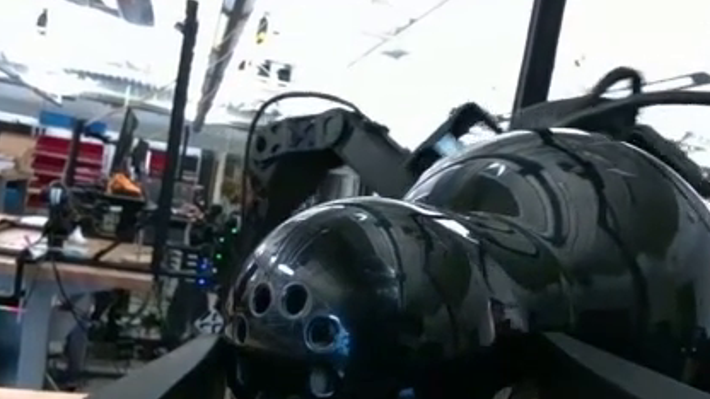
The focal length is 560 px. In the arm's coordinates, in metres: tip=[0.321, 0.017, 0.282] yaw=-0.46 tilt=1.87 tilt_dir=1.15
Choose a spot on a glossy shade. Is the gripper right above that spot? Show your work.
Glossy shade: at (364, 302)
Going straight down, the gripper lands at: (387, 358)
Offset right in the image ≈ -0.008 m
Offset up in the image ≈ -0.016 m (measured parallel to the ground, though from here the point appears above the landing spot)
Image right, in the arm's axes = (cos(yaw), sin(yaw)) = (cos(-0.46), sin(-0.46)) = (0.896, -0.444)
Image up, in the arm's axes = (-sin(yaw), cos(yaw)) = (0.444, 0.896)
Move = offset right · image right + offset up · image up = -0.008 · (0.896, -0.444) + (-0.016) · (0.444, 0.896) = (-0.014, -0.011) m
Goal = tip + move = (0.321, 0.017) + (-0.014, -0.011) = (0.307, 0.006) m
Distance to move = √((-0.014)² + (-0.011)²) = 0.018 m
Lined up (within 0.02 m)? 0.018 < 0.02, so yes
